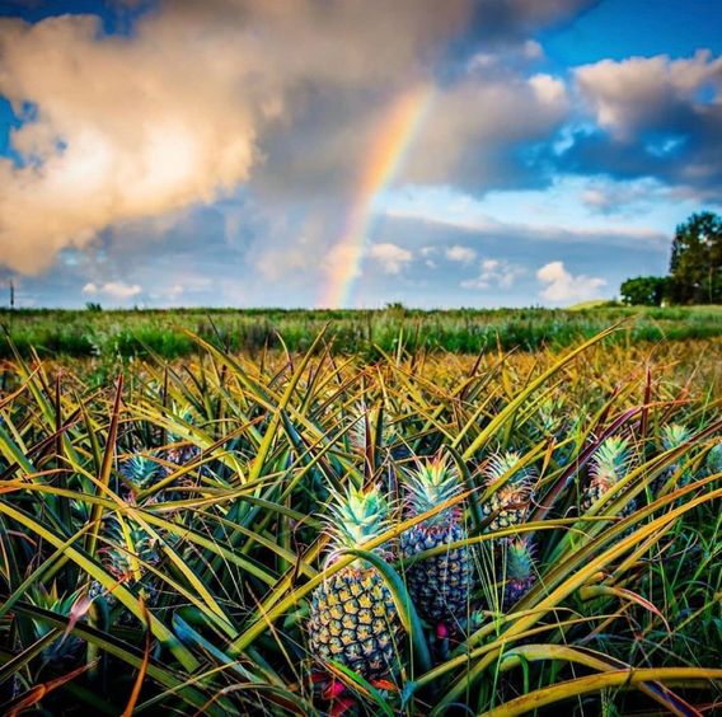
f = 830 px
deeper object, the spot at 385,615 vs the spot at 136,342: spot at 136,342
the ripe pineapple at 356,595 z distance from camera (m): 1.22
depth reading for the pineapple crown at 432,487 (m): 1.23
direct distance the ripe pineapple at 356,595–the pineapple crown at 432,487 (m): 0.19
the spot at 365,500 z distance from camera (m): 1.22
